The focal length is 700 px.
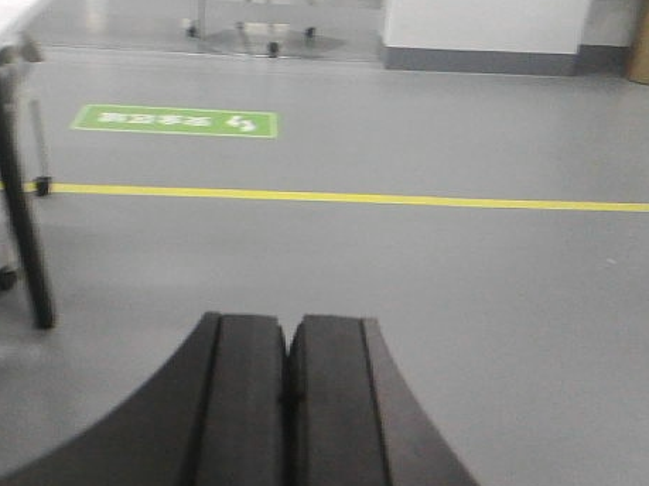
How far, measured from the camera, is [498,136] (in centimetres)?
285.6

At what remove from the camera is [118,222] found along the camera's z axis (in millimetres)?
1975

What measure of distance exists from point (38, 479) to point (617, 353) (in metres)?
1.769

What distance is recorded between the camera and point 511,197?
2362 millimetres

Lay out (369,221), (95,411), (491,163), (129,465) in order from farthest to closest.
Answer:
(491,163) → (369,221) → (95,411) → (129,465)

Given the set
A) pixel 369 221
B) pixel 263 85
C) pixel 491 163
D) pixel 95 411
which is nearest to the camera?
pixel 95 411

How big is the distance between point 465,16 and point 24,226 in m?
2.738

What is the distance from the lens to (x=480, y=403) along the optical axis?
1.486m

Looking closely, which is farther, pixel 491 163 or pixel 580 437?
pixel 491 163

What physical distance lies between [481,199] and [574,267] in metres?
0.427

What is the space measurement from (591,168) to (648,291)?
0.816 meters

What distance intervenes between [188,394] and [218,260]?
1.777 meters

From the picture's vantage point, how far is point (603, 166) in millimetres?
2674

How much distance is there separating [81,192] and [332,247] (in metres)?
0.805

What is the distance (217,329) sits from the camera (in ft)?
0.364

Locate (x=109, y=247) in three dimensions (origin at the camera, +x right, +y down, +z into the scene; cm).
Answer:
(-58.0, 1.4, 185.7)

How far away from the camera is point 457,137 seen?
110.26 inches

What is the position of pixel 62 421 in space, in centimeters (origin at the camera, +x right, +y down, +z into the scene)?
(-49.5, 33.9, 131.5)

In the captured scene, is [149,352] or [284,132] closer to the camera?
[149,352]

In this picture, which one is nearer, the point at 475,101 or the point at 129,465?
the point at 129,465

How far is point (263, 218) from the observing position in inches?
81.95

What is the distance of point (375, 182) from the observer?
7.767 feet

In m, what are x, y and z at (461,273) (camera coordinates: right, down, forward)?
(0.366, 0.080, 1.914)
